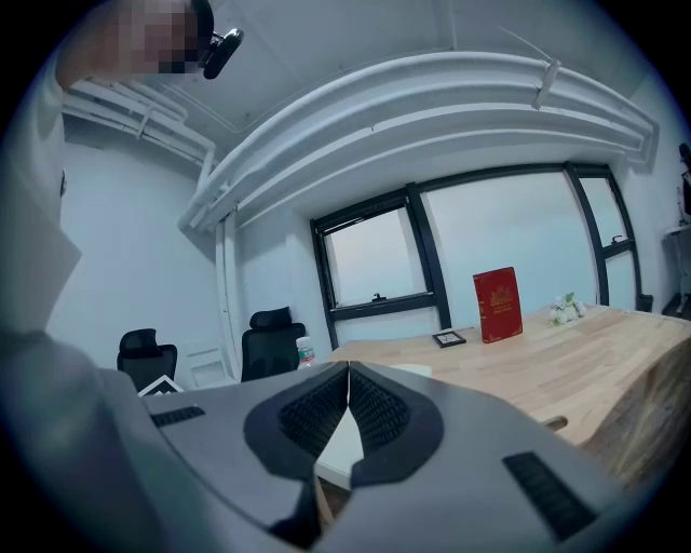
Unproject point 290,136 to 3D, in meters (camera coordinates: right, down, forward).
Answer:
(-0.502, -1.258, 1.125)

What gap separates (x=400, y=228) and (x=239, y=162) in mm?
1242

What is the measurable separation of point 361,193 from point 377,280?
27.83 inches

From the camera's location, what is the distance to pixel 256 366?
3.110ft

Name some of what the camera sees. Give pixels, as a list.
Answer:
- folder (336, 443)

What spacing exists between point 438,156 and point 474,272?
0.84 meters

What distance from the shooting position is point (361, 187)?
1125 millimetres

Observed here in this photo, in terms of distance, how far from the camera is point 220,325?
1396 mm

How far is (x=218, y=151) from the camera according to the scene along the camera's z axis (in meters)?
1.46

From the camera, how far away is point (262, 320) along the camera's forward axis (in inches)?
44.20

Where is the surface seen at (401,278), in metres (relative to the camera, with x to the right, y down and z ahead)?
(0.413, -0.006, 1.226)

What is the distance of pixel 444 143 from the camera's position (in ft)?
2.65

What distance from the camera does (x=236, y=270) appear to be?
1.33 m

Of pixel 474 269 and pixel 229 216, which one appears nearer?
pixel 474 269

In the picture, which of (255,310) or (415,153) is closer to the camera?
(415,153)

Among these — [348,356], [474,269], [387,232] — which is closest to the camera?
[348,356]

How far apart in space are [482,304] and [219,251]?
1903 millimetres

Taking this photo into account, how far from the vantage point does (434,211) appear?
1123 millimetres
